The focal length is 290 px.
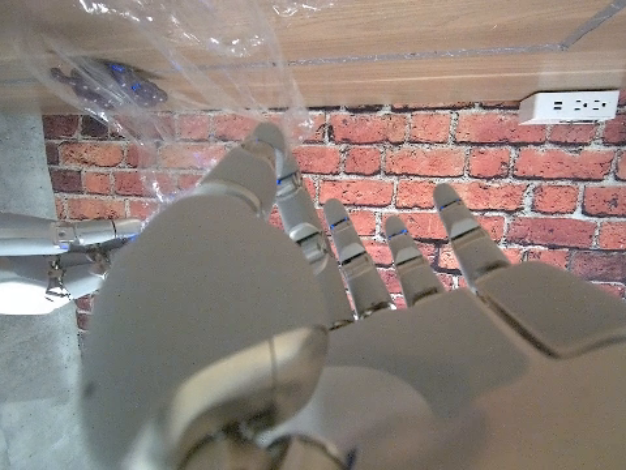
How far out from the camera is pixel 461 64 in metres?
0.404

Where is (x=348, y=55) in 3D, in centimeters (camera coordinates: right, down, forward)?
(4.9, -21.9, 38.9)

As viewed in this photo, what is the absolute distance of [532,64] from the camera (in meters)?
0.393

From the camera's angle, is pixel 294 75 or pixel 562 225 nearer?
pixel 294 75

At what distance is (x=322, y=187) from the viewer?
2.335ft

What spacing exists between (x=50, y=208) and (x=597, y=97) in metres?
1.353

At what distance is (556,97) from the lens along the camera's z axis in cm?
49.8

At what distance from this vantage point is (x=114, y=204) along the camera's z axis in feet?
2.818

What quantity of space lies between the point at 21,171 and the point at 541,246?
1.356m

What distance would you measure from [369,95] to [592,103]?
0.404 metres

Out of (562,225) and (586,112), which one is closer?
(586,112)

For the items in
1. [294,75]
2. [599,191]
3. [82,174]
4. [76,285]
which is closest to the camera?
[76,285]

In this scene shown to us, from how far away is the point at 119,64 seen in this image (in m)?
0.455

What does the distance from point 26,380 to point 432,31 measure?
131.8cm

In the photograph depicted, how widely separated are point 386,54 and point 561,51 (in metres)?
0.223

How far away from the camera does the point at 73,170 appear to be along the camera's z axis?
87.0 centimetres

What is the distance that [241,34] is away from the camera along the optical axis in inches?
13.69

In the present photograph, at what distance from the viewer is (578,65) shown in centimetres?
39.1

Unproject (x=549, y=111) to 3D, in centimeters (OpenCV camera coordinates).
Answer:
(44.2, -21.1, 50.9)

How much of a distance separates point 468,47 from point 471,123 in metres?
0.303

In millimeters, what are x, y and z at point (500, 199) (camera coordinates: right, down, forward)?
(424, -74, 623)

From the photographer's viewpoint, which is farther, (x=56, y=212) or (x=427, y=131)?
(x=56, y=212)

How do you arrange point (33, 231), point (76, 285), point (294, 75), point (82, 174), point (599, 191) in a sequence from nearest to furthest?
point (33, 231) → point (76, 285) → point (294, 75) → point (599, 191) → point (82, 174)
